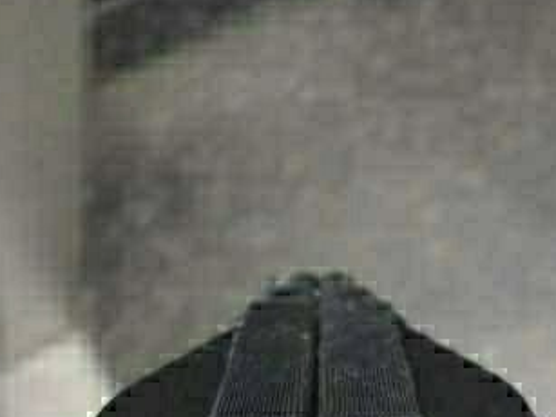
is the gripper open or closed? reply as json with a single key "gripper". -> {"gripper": "closed"}
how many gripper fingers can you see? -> two fingers
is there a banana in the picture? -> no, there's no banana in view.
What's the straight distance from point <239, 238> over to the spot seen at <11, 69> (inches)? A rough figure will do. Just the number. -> 14
